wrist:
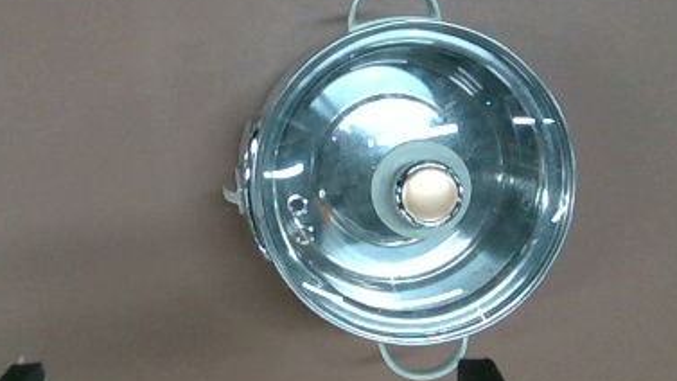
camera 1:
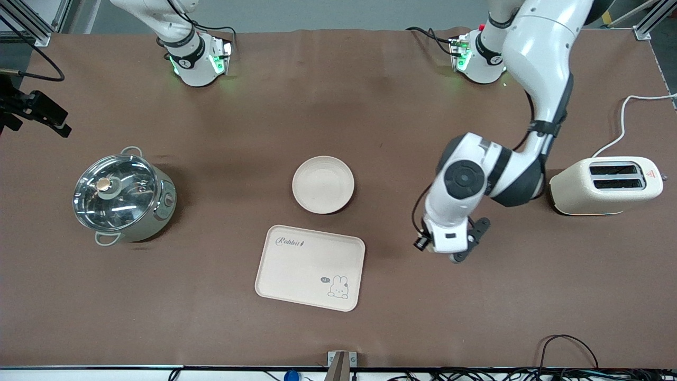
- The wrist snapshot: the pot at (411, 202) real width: 243 millimetres
